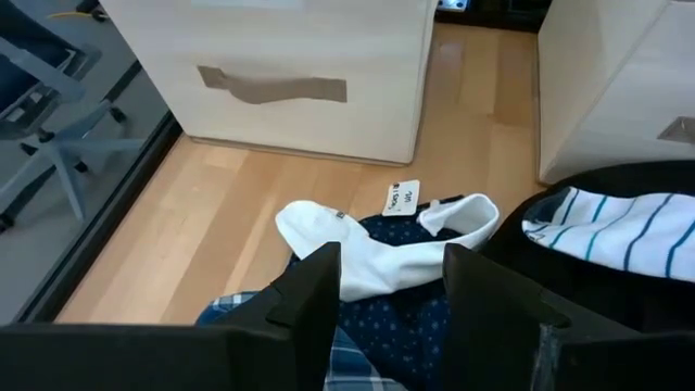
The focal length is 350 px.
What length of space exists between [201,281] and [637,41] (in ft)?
1.316

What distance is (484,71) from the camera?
481mm

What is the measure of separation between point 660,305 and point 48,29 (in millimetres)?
1559

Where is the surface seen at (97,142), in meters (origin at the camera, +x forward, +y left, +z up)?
(1.511, 1.101, 0.244)

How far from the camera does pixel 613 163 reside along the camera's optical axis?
0.322 m

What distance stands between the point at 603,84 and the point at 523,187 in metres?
0.132

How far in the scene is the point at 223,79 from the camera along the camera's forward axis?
343 millimetres

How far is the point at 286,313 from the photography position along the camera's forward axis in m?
0.063

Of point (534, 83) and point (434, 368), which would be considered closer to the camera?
point (434, 368)

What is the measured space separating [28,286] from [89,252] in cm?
129.3

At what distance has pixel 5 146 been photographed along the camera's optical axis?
158.6 centimetres

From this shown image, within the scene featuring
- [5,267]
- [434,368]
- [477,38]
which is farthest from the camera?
[5,267]

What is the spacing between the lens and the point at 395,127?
35.1cm

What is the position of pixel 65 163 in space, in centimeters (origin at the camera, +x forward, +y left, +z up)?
(140.6, 115.3, 14.3)

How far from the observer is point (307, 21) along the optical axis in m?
0.268

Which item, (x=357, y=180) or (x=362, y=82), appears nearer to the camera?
(x=362, y=82)

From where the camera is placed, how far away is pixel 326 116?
0.355 meters

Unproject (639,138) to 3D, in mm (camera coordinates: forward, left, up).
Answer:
(294, -244, 51)

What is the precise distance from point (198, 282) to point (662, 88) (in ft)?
1.375

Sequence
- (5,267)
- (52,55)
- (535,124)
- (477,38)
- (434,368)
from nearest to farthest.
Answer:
(434,368) < (535,124) < (477,38) < (52,55) < (5,267)

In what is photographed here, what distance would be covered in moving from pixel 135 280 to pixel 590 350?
389mm

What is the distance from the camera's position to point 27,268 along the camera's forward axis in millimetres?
1286
